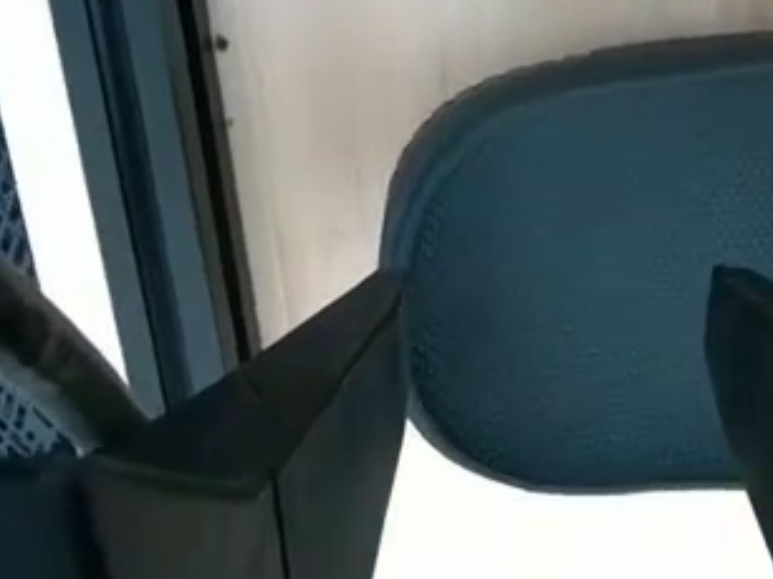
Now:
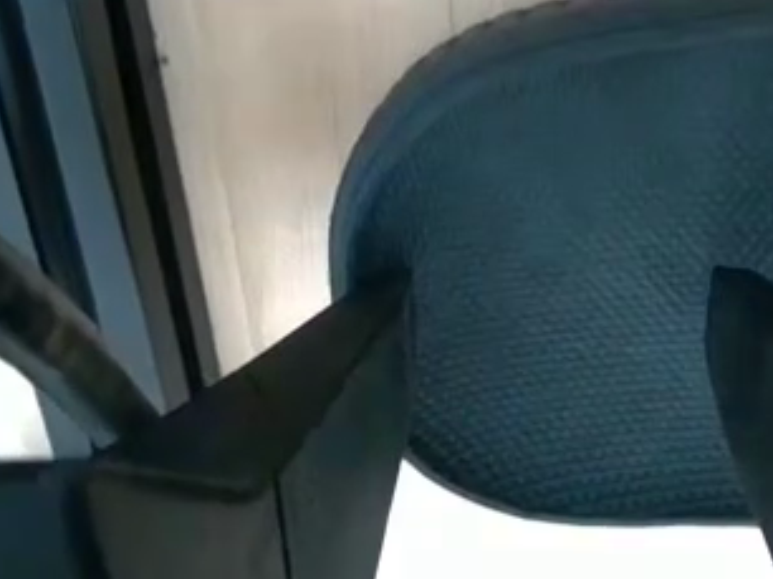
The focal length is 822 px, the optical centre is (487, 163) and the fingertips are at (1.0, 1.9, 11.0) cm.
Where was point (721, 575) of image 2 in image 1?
[708, 542]
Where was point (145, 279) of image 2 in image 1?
[214, 294]
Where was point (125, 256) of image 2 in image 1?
[203, 276]
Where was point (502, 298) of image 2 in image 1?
[510, 296]
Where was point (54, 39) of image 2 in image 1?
[158, 105]
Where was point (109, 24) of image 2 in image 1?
[193, 94]
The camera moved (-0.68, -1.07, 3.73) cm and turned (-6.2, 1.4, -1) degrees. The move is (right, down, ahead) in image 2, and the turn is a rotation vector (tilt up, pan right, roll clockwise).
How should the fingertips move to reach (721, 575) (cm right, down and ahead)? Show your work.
Same point in image 1: (708, 542)
Lens distortion: small
Corrected for the turn = (708, 542) rotated by (6.2, -1.4, 1) degrees = (672, 440)
Parallax in y = 440 - 575 = -135 px
Pixels from centre = 440 - 163 = 277 px
Depth = (focal length * move down - pixels from centre * move ahead) / parallax = (822 * (-1.07) - 277 * 3.73) / (-135) = (-879.54 - 1033.21) / (-135) = -1912.75 / (-135) = 14.2 cm
Right of the camera = (x - centre x) * depth / focal length = (721 - 487) * 14.2 / 822 = 4.0 cm
Down from the camera = (y - centre y) * depth / focal length = (575 - 163) * 14.2 / 822 = 7.1 cm
From the fingertips = (right, down, depth) - fingertips = (4.0, 7.1, 14.2) - (1.0, 1.9, 11.0) = (3.0, 5.2, 3.2) cm
Between the fingers? no
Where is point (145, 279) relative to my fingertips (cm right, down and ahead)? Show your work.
Same point in image 1: (214, 294)
Lens distortion: small
Corrected for the turn = (214, 294) rotated by (6.2, -1.4, 1) degrees = (193, 200)
Parallax in y = 200 - 279 = -79 px
Pixels from centre = 200 - 163 = 37 px
Depth = (focal length * move down - pixels from centre * move ahead) / parallax = (822 * (-1.07) - 37 * 3.73) / (-79) = (-879.54 - 138.01) / (-79) = -1017.55 / (-79) = 12.9 cm
Right of the camera = (x - centre x) * depth / focal length = (145 - 487) * 12.9 / 822 = -5.4 cm
Down from the camera = (y - centre y) * depth / focal length = (279 - 163) * 12.9 / 822 = 1.8 cm
From the fingertips = (right, down, depth) - fingertips = (-5.4, 1.8, 12.9) - (1.0, 1.9, 11.0) = (-6.4, -0.1, 1.9) cm
Between the fingers? no
